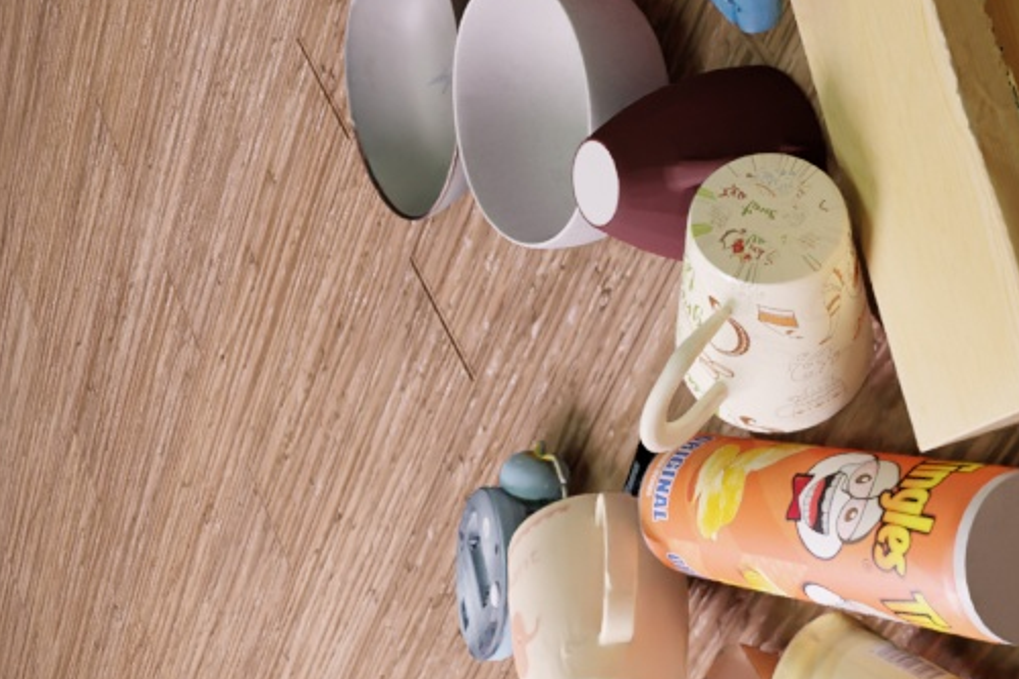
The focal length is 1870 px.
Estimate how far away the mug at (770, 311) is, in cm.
72.0
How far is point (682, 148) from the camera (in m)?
0.741
